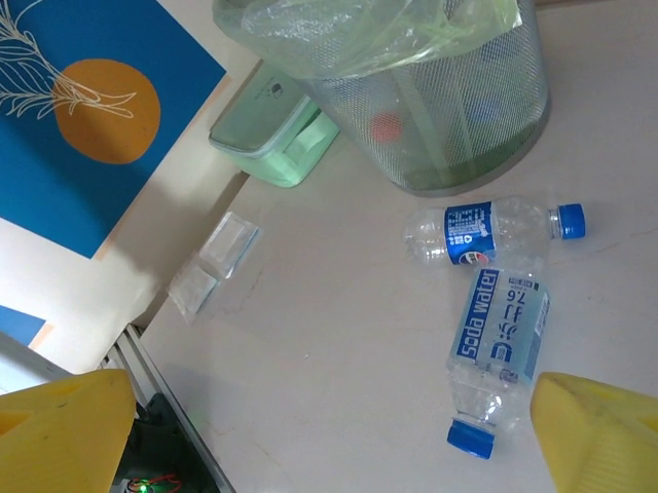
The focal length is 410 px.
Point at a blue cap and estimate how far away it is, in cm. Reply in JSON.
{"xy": [467, 437], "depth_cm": 29.7}
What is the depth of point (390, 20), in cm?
26.9
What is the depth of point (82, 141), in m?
0.63
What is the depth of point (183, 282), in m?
0.70
